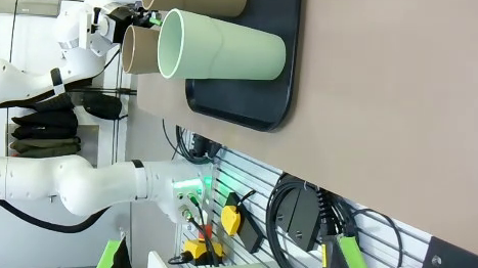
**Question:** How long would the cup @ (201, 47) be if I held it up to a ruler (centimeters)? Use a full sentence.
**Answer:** Based on the photo, the length of the cup @ (201, 47) is estimated at 17.4cm.

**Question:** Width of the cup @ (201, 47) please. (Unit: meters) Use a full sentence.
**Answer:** The width across the cup @ (201, 47) works out to 0.072m.

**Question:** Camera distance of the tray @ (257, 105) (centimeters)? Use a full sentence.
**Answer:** The depth of the tray @ (257, 105) is 55.8cm.

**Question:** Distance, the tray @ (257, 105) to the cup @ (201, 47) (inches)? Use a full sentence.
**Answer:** The tray @ (257, 105) and the cup @ (201, 47) sit about 6.5in from each other.

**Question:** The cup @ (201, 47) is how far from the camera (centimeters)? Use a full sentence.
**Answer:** In this image, the depth of the cup @ (201, 47) is roughly 42.3cm.

